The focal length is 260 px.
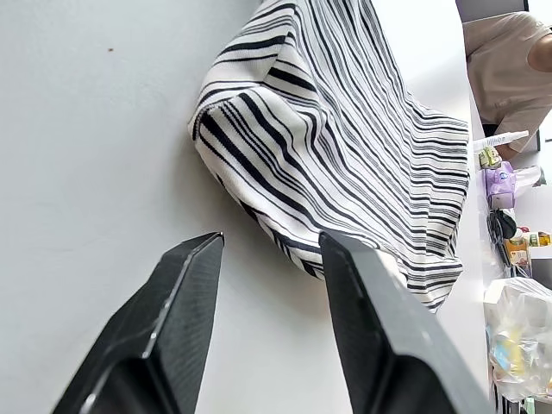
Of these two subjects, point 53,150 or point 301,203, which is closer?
point 53,150

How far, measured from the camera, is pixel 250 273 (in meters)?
0.128

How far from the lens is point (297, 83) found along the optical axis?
13.3 cm

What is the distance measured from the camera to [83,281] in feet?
0.282

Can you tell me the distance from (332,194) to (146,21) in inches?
5.03

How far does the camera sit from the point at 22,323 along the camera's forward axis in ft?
0.247

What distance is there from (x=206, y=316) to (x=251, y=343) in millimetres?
52

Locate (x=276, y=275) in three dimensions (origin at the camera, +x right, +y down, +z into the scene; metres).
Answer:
(0.001, 0.028, 0.140)

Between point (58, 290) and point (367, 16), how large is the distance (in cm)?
28.8

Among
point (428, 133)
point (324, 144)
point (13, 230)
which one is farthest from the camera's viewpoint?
point (428, 133)

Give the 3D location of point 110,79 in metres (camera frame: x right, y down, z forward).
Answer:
(-0.061, -0.053, 0.097)

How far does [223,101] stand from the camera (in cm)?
11.1

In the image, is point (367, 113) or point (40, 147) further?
point (367, 113)

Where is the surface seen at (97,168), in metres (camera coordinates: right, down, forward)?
(-0.062, -0.019, 0.091)

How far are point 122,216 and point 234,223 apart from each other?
4.6cm

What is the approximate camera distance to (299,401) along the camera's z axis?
0.462 feet

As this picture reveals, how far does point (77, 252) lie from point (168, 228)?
1.18 inches

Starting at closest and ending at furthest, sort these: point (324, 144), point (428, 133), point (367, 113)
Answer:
point (324, 144) → point (367, 113) → point (428, 133)

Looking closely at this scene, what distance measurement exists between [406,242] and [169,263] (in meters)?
0.236

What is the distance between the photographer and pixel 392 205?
0.785 feet

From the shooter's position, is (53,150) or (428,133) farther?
(428,133)

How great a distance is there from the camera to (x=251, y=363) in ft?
0.402

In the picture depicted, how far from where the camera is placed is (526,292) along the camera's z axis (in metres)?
0.502
